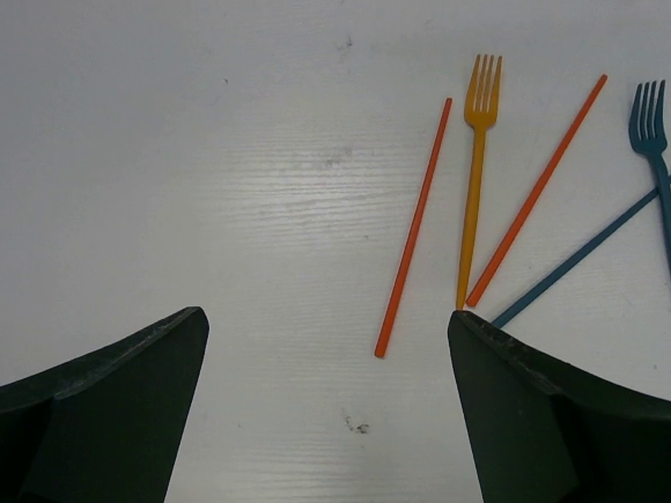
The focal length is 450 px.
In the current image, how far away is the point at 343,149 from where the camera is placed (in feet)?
1.07

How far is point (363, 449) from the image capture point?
0.30 meters

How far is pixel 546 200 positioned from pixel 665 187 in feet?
0.25

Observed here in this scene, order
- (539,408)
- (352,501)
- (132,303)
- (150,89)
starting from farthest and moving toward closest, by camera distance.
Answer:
(150,89)
(132,303)
(352,501)
(539,408)

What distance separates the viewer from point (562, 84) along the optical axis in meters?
0.32

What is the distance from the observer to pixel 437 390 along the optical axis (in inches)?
11.69

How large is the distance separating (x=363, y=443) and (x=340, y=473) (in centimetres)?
2.5

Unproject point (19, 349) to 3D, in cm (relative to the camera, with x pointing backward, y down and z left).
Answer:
(-33.0, 7.2, 23.3)

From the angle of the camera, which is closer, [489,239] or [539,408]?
[539,408]

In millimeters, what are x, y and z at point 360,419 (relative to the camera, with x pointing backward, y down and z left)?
(-300, 113, -17)

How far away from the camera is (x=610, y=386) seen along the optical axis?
81 millimetres

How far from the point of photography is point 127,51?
1.162 ft

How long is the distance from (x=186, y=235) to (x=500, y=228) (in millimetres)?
221

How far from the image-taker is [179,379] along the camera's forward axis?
0.418 ft

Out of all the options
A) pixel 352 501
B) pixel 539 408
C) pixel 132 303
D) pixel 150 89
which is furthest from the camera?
pixel 150 89

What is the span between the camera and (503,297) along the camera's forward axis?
0.987 ft

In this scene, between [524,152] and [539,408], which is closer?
[539,408]

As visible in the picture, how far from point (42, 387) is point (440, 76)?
1.033 ft

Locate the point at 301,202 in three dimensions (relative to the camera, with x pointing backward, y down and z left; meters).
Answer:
(-0.324, -0.034, 0.024)

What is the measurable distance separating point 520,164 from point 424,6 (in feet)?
0.45

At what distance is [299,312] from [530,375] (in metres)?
0.23

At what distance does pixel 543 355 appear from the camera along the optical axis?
99mm

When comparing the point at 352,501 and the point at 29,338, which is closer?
the point at 352,501
